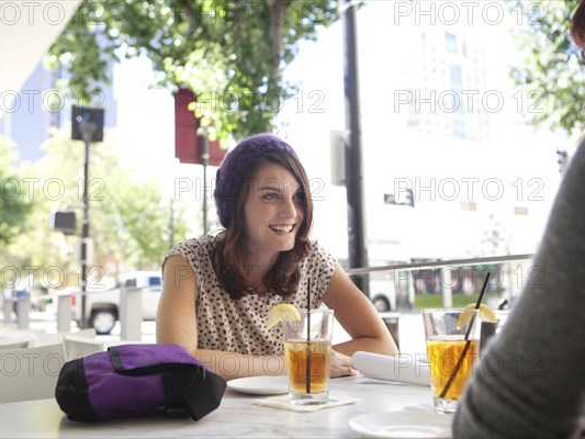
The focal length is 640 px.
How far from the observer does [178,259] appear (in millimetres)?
2166

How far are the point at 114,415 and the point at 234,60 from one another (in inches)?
183

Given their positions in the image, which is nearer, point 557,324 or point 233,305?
point 557,324

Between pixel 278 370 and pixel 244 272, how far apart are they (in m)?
0.52

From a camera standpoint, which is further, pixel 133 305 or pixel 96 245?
pixel 96 245

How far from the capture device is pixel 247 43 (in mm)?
5331

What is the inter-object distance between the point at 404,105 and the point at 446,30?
1.22 metres

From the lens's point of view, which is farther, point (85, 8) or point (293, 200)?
point (85, 8)

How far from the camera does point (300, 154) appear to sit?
7.94ft

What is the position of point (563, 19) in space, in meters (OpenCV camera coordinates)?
(2.30, -1.70, 5.48)

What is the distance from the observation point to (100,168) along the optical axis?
83.2 feet

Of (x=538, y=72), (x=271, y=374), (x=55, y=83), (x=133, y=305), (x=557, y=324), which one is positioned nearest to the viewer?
(x=557, y=324)

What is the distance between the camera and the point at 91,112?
26.7ft

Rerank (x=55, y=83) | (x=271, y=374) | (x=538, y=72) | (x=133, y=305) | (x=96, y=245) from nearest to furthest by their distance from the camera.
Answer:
(x=271, y=374), (x=133, y=305), (x=538, y=72), (x=55, y=83), (x=96, y=245)

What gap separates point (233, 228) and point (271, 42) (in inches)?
133

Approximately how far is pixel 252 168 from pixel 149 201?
2532 cm

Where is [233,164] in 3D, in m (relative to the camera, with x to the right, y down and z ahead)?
(-0.22, -0.20, 2.33)

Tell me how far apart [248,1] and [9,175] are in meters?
18.3

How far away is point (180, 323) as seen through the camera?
2006mm

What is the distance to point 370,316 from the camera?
7.28 ft

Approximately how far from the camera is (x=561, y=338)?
57cm

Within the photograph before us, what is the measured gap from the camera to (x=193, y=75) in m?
5.66

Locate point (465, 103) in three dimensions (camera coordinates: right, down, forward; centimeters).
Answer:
(130, -87, 483)
